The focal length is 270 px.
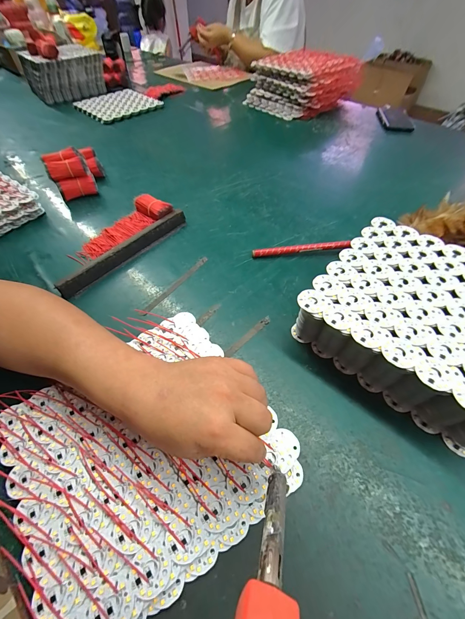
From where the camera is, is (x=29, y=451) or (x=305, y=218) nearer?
(x=29, y=451)

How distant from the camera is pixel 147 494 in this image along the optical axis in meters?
0.23

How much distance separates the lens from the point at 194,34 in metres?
1.12

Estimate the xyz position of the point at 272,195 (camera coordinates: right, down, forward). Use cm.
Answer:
(8.3, -23.4, 54.5)

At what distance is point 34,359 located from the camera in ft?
0.82

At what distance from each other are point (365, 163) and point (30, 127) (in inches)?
38.51

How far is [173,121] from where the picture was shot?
812 mm

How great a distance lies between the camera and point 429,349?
246 millimetres

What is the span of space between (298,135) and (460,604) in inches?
34.96

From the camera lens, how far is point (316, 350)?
32.5cm

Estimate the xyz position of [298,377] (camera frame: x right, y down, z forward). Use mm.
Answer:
(76, 79, 305)

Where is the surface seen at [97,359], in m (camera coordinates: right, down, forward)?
(-0.117, 0.043, 0.229)

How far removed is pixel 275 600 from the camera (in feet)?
0.41

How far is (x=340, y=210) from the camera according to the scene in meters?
0.51

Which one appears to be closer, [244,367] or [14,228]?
[244,367]

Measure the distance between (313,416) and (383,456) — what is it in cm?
7.0

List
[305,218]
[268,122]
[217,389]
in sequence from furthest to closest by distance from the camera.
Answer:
[268,122], [305,218], [217,389]

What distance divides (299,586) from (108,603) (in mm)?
142

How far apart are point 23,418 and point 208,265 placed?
0.962ft

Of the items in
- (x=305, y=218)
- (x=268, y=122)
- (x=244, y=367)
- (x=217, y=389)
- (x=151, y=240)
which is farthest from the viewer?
(x=268, y=122)

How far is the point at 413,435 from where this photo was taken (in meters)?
0.27

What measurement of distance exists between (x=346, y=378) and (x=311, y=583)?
17.9cm
